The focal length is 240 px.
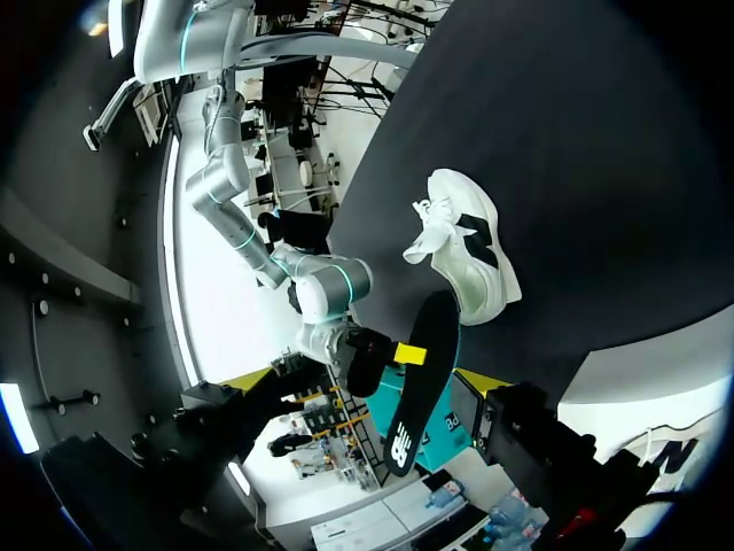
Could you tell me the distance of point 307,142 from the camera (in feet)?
11.212

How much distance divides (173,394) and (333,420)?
2.179 metres

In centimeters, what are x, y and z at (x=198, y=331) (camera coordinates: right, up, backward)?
(-231.6, -69.2, -276.0)

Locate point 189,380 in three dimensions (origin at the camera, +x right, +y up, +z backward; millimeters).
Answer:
(-2252, -1272, -2324)

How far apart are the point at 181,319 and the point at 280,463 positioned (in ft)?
8.141

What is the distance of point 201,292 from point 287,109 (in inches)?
114.39

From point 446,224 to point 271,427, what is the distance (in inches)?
139.19

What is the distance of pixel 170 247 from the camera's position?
261.3 centimetres

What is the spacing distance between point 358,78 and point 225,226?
2029mm

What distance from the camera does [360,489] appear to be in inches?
100.70

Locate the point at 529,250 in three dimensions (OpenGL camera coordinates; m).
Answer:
(0.268, 0.050, -0.328)

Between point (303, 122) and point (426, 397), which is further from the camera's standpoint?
point (303, 122)

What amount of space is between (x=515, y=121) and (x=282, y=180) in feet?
13.310

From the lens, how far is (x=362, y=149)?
7.102 feet

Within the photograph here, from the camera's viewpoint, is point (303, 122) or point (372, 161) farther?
point (303, 122)

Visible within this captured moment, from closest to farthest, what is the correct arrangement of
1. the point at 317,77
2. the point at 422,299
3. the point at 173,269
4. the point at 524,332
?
the point at 524,332
the point at 422,299
the point at 317,77
the point at 173,269

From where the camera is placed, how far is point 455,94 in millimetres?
339

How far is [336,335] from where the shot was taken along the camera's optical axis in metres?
0.449

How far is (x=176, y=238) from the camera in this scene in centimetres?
289.8

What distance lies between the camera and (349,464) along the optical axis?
2854 mm

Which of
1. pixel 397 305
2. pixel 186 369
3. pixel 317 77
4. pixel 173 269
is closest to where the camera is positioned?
pixel 397 305

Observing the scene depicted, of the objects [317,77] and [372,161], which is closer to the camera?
[372,161]

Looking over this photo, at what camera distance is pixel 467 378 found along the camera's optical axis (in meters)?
0.089
